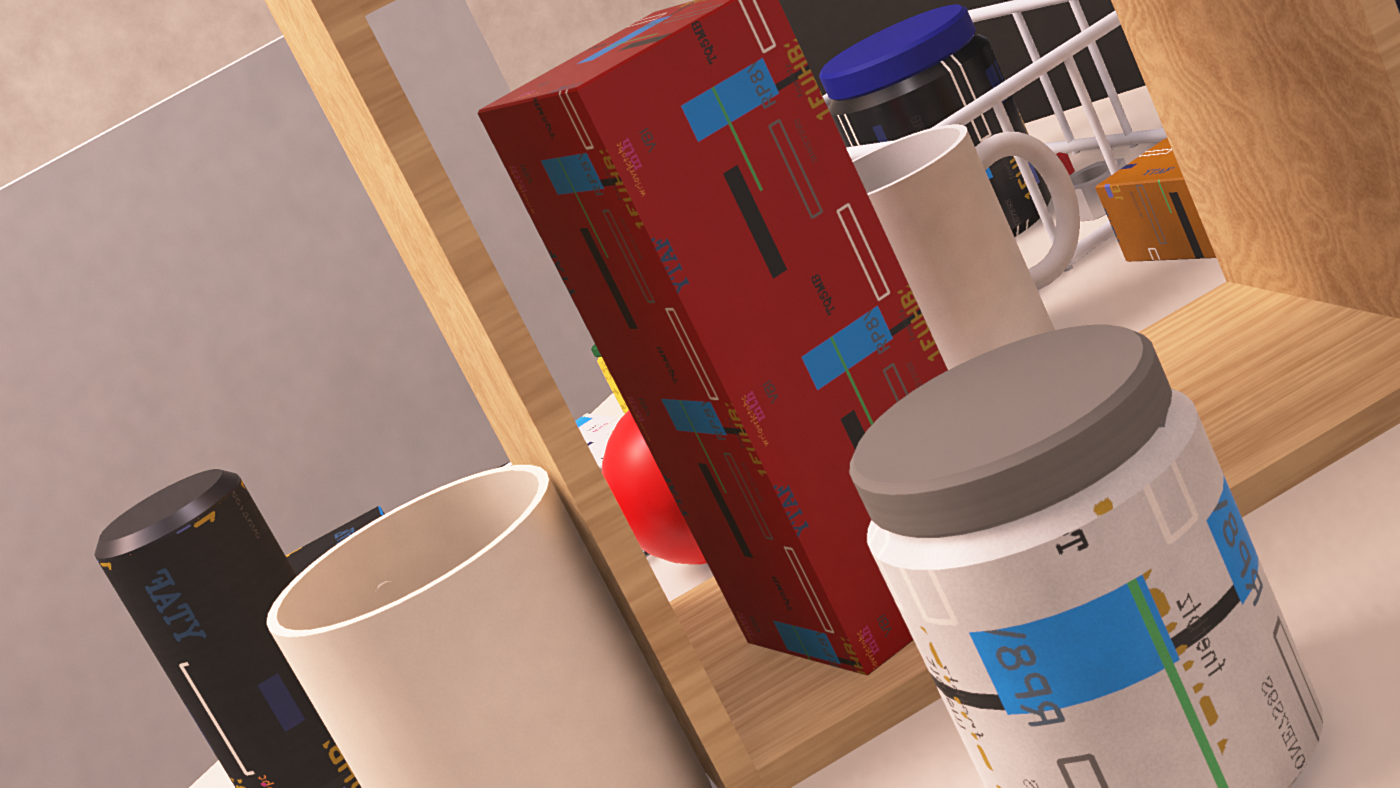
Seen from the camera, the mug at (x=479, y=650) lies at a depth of 54.7 cm.
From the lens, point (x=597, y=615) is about 57.5 cm away.
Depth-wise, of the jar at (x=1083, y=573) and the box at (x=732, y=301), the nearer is the jar.
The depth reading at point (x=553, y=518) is 57.0 cm.
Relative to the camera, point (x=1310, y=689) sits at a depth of 48.7 cm.
